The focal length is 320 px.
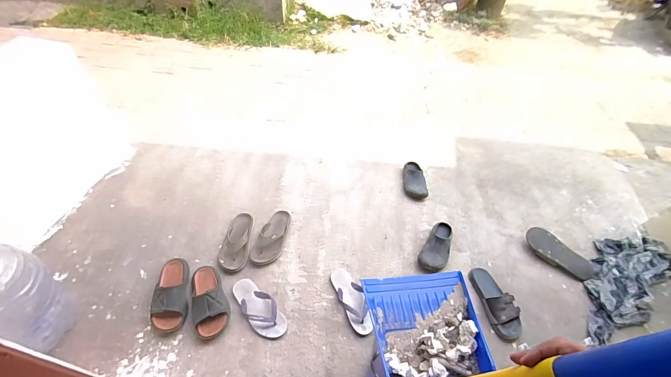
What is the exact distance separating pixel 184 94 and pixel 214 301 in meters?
1.340

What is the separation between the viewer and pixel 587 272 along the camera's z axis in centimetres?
121.3

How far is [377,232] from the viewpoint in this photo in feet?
4.366

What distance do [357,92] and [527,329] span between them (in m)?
1.648

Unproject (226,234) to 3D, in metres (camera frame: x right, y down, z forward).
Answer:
(-0.421, 0.179, 1.219)

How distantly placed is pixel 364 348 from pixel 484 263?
0.594 meters

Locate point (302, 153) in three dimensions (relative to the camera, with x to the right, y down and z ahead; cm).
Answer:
(-18.2, -19.8, 176.0)

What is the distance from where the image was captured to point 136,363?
3.081 ft

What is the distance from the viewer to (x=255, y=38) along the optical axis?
237.6 centimetres

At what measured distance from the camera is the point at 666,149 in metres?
1.899

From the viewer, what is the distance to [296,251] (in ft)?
4.068

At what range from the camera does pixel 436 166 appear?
1707 millimetres

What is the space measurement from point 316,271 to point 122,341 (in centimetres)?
64.3

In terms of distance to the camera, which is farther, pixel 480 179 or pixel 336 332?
pixel 480 179

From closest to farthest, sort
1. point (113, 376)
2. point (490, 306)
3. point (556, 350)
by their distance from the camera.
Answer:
point (556, 350), point (113, 376), point (490, 306)

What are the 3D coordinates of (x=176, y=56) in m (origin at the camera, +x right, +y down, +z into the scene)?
(-1.107, -0.922, 2.195)

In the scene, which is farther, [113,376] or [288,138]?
[288,138]

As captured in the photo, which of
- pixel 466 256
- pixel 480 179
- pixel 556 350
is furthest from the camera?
pixel 480 179

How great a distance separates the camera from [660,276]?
122.5 cm

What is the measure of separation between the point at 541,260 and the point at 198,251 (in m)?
1.351

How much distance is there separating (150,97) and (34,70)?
62.2 cm

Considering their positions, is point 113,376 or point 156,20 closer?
point 113,376

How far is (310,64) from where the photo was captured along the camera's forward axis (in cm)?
227.5
